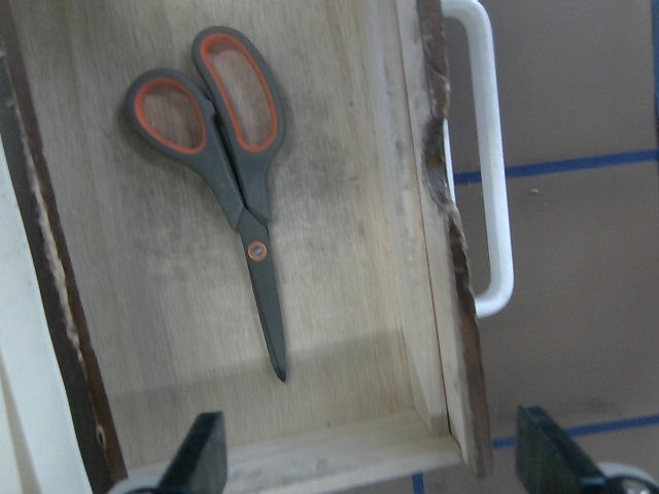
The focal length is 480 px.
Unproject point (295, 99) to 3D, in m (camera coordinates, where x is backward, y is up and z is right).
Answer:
(-0.266, 0.083, -0.020)

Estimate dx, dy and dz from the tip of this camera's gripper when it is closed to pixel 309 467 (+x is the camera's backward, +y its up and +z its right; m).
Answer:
(-0.094, -0.059, -0.024)

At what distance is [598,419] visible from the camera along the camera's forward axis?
0.432 metres

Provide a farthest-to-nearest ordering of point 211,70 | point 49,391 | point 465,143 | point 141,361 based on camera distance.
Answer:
point 465,143, point 141,361, point 211,70, point 49,391

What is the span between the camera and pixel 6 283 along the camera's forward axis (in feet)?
0.542

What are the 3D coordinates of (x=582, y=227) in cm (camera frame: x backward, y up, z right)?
(-40.6, 1.8, 21.4)

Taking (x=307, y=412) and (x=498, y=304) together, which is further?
(x=307, y=412)

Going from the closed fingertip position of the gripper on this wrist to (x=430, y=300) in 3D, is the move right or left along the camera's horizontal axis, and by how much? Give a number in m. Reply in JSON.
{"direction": "right", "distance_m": 0.040}

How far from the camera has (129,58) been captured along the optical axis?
9.91 inches

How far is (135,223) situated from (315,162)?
4.15 inches

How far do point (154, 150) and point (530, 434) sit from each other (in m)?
0.223

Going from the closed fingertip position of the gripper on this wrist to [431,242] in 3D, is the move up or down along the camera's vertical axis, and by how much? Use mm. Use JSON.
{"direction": "up", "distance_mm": 61}

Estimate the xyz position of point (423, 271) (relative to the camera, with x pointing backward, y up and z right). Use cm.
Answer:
(-24.4, -1.2, 4.7)

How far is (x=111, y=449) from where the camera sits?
0.200 m

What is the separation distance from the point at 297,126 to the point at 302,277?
3.39 inches

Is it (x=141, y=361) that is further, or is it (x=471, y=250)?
(x=471, y=250)

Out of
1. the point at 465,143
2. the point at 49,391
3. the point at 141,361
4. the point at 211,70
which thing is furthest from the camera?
the point at 465,143

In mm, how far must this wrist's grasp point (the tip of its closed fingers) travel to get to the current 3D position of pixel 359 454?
113

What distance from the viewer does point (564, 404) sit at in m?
0.429

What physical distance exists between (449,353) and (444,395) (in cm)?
3.2

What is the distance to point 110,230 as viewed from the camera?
0.860 feet

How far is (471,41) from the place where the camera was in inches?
9.49

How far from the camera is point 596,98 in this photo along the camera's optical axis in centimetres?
39.1

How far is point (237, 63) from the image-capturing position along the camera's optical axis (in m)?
0.259

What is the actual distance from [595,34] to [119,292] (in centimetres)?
40.3

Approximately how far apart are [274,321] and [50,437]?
125mm

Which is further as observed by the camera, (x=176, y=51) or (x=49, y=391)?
(x=176, y=51)
